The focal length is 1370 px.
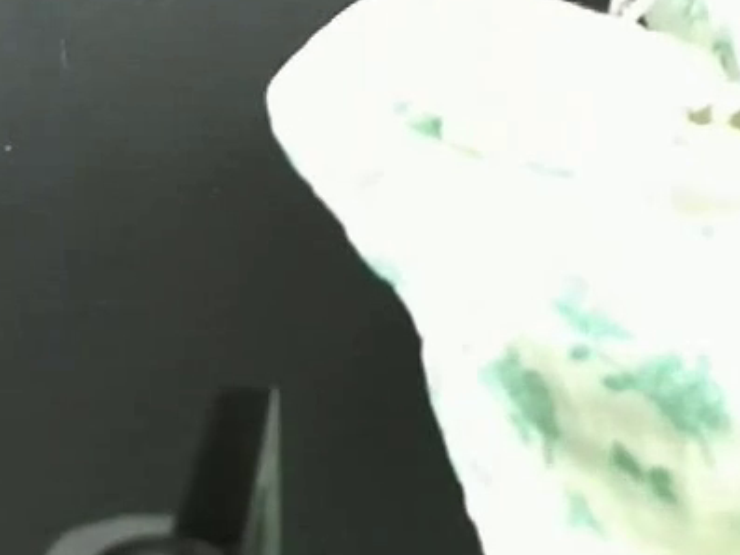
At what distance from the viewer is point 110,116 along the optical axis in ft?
1.151

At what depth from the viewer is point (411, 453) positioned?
389 mm

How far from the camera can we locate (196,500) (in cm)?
13.0

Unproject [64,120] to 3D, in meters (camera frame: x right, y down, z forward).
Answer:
(-0.078, -0.040, 0.351)

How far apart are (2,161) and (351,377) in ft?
0.359

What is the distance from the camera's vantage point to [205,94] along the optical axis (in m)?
0.348

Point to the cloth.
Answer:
[686, 228]

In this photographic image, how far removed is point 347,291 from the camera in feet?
1.211

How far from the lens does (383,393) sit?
15.02 inches

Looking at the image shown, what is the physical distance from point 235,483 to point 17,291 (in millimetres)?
250

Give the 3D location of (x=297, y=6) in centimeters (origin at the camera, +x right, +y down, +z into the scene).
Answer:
(-1.8, -6.7, 33.9)

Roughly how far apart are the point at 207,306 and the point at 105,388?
0.039 meters

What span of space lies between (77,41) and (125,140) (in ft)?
0.091

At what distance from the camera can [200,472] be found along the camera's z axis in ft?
0.457

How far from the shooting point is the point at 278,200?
1.179 feet
